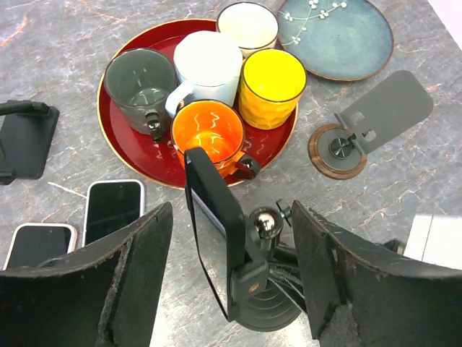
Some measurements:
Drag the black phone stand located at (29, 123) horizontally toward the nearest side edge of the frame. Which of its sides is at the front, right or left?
left
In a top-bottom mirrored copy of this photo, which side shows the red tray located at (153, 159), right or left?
left
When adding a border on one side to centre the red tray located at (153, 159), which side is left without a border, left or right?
right
